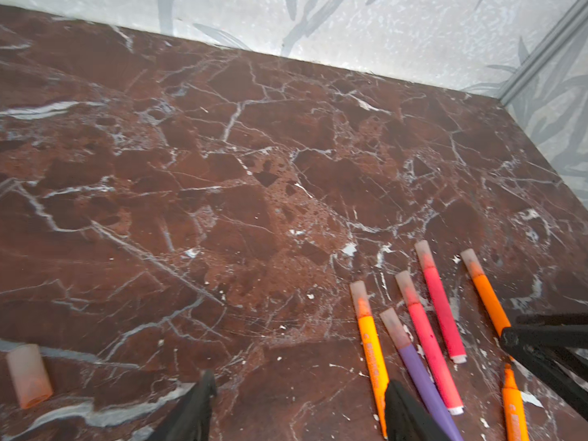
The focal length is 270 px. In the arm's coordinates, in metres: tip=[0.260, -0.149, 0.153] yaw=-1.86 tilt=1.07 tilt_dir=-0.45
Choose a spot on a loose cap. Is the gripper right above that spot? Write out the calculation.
Loose cap: pixel (28, 376)
Going straight down, the gripper lands at: (241, 418)
Error right in the picture ≈ -0.143 m
Error up in the picture ≈ 0.022 m
Picture right, in the arm's axes = (cos(yaw), sin(yaw)) = (cos(-1.86), sin(-1.86)) = (-0.285, -0.958)
Picture up, in the arm's axes = (-sin(yaw), cos(yaw)) = (0.958, -0.285)
Move = error right · picture right + error up · picture up = -0.143 · (-0.285, -0.958) + 0.022 · (0.958, -0.285) = (0.062, 0.131) m
Goal = tip + move = (0.260, -0.149) + (0.062, 0.131) = (0.322, -0.018) m
Length of the move = √(0.062² + 0.131²) = 0.145 m
Lined up (within 0.02 m)? 0.145 ≥ 0.02, so no
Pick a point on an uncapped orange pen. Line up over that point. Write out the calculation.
Uncapped orange pen: pixel (516, 423)
Going straight down, the gripper lands at: (241, 418)
Error right in the picture ≈ 0.260 m
Error up in the picture ≈ -0.004 m
Picture right, in the arm's axes = (cos(yaw), sin(yaw)) = (cos(-1.86), sin(-1.86)) = (-0.285, -0.958)
Picture up, in the arm's axes = (-sin(yaw), cos(yaw)) = (0.958, -0.285)
Move = error right · picture right + error up · picture up = 0.260 · (-0.285, -0.958) + (-0.004) · (0.958, -0.285) = (-0.078, -0.248) m
Goal = tip + move = (0.260, -0.149) + (-0.078, -0.248) = (0.182, -0.397) m
Length of the move = √((-0.078)² + (-0.248)²) = 0.260 m
Lined up before moving (within 0.02 m)? 0.260 ≥ 0.02, so no
